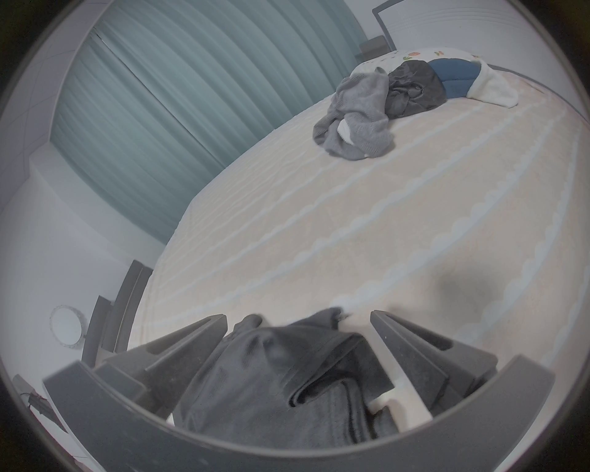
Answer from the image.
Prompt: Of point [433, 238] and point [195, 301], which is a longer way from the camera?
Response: point [195, 301]

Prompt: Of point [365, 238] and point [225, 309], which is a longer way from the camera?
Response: point [225, 309]

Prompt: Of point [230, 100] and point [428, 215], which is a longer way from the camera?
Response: point [230, 100]

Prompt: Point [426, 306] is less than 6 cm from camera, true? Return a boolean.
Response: false

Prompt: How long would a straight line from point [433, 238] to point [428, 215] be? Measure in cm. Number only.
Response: 3

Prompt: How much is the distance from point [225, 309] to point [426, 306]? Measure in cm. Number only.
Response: 25

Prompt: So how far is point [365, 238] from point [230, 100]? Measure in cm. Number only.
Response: 149

